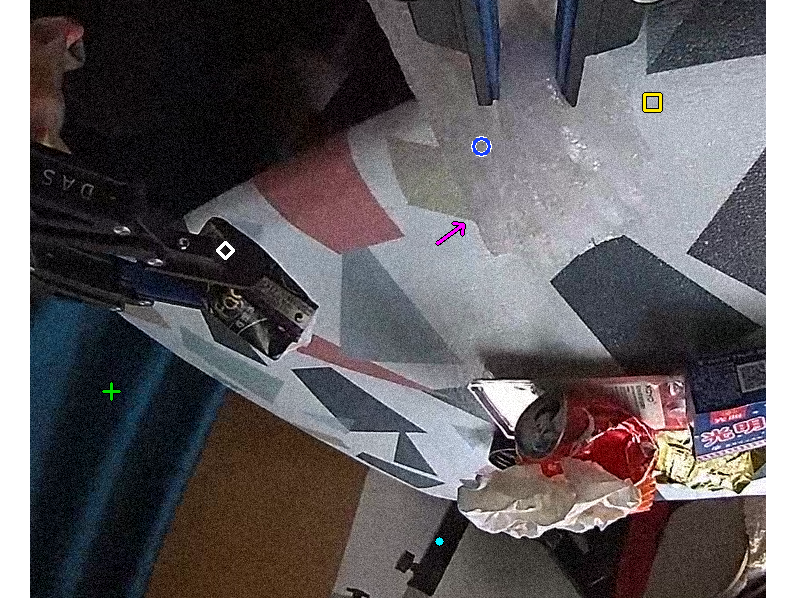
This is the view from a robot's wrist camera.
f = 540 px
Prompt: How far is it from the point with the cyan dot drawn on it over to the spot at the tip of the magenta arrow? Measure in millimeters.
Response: ~1096 mm

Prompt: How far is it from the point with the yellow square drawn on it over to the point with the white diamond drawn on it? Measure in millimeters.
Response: ~189 mm

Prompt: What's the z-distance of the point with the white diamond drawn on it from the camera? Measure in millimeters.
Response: ~230 mm

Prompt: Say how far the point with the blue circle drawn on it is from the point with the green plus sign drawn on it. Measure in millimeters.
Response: ~713 mm

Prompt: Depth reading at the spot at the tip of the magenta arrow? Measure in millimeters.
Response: ~281 mm

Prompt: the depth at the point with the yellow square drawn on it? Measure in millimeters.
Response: ~185 mm

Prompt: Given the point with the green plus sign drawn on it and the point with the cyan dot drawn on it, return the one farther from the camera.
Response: the point with the cyan dot drawn on it

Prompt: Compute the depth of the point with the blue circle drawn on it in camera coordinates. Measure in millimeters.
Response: ~128 mm

